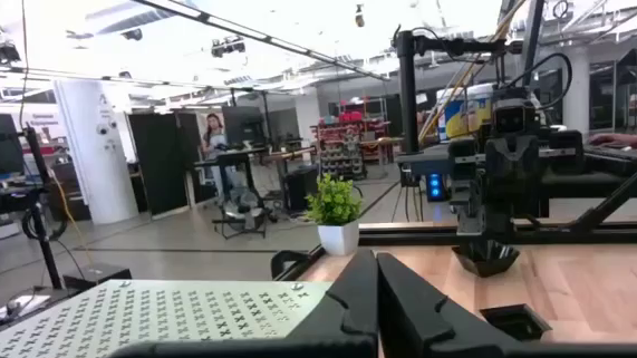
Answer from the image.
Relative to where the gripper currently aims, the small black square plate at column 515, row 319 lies 18 cm right and 20 cm down.
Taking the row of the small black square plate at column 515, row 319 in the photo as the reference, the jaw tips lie above it.
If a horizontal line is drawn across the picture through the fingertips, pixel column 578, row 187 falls above it.
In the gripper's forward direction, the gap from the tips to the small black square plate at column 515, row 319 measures 23 cm.
